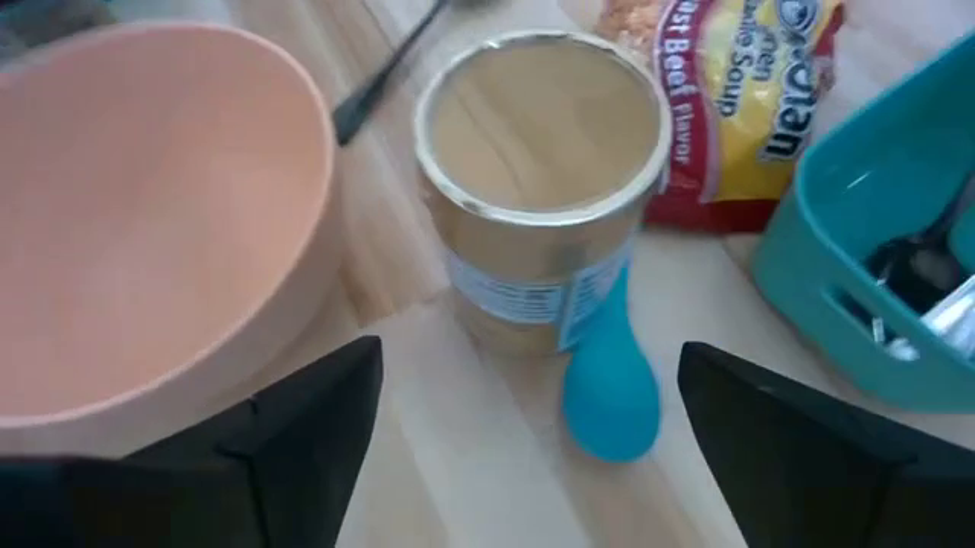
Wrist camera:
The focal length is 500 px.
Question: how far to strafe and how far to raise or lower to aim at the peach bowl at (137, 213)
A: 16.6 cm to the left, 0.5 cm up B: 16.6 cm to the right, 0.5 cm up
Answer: A

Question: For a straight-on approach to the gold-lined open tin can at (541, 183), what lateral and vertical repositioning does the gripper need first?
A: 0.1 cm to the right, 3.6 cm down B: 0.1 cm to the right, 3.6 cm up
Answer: B

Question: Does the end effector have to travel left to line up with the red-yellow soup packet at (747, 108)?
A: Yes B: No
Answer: B

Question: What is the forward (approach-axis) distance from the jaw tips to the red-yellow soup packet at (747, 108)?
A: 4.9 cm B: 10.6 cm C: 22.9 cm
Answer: B

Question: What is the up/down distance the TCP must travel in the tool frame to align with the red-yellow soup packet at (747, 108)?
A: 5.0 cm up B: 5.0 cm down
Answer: A

